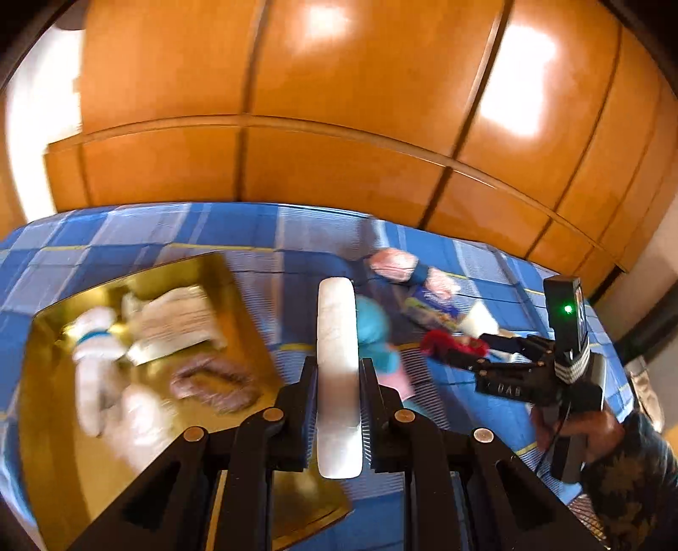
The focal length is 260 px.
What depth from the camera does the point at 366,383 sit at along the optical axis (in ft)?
0.32

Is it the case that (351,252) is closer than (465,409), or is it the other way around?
(465,409)

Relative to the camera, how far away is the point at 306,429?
7.0 centimetres

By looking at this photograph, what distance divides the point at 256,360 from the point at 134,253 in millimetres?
262

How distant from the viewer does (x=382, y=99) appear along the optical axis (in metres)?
0.33

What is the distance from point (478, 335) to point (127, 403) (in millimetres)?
397

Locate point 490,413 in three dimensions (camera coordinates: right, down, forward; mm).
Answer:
(184, 140, 251)

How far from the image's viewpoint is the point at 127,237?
314 mm

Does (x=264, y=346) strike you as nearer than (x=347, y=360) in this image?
No

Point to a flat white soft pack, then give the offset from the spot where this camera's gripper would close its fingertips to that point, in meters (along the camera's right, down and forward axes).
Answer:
(337, 335), offset (0.000, -0.016, -0.003)

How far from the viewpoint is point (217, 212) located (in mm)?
386

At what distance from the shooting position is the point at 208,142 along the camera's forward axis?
0.35 meters

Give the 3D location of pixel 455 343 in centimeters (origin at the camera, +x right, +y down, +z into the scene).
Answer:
(12.8, 5.1, 25.9)

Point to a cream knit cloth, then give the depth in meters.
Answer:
(177, 326), 0.212 meters

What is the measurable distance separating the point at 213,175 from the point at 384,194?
0.33 m

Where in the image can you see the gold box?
(54, 423)

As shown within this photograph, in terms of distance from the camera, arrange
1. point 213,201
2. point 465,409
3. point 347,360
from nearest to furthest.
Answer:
1. point 347,360
2. point 465,409
3. point 213,201

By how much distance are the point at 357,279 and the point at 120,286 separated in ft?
0.99

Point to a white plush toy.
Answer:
(97, 352)

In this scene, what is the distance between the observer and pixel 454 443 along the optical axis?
0.208 feet

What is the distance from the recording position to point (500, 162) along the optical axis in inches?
16.21
